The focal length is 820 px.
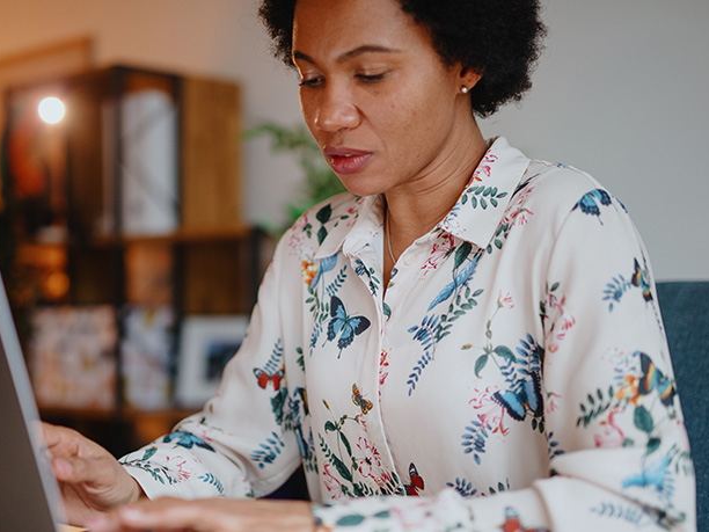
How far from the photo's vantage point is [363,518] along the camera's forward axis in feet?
2.30

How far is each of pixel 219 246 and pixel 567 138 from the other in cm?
127

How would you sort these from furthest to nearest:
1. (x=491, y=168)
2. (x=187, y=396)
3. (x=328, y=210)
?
(x=187, y=396)
(x=328, y=210)
(x=491, y=168)

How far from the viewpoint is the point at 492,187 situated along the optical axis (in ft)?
3.48

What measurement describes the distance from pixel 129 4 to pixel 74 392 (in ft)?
4.93

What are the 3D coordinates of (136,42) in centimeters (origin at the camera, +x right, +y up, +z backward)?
(-85, 87, -313)

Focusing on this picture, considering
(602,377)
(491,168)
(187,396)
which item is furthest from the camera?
(187,396)

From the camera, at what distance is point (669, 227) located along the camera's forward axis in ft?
6.10

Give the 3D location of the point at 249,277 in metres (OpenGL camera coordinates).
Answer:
(-0.32, -0.04, -2.51)

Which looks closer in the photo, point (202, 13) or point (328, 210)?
point (328, 210)

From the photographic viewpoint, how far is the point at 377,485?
1.10 m

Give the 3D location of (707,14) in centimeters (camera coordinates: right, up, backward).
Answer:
(77, 55, -181)

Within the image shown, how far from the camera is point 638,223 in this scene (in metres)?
1.91

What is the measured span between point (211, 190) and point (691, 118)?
153 cm

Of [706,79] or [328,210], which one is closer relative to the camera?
[328,210]

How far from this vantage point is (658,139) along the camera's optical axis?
187 centimetres

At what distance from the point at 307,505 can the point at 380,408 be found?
34 centimetres

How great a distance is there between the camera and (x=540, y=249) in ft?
3.05

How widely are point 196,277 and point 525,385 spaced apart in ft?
6.66

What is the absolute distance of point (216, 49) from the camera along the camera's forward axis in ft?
9.39

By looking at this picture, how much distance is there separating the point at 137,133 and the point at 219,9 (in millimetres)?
553

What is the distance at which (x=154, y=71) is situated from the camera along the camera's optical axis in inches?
104

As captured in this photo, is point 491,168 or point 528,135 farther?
point 528,135
